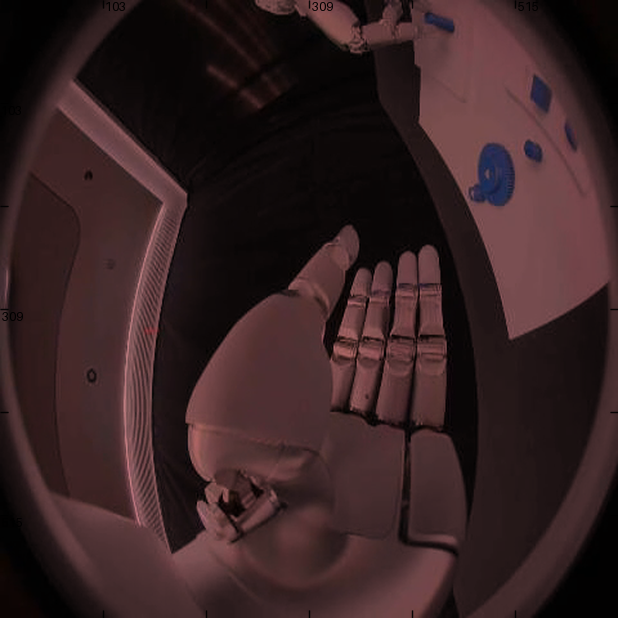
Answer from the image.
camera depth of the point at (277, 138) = 954mm
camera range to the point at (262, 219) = 831mm
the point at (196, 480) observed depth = 652mm
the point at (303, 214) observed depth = 751mm
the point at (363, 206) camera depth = 653mm
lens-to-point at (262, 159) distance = 959mm
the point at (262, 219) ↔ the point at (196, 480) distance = 1205mm
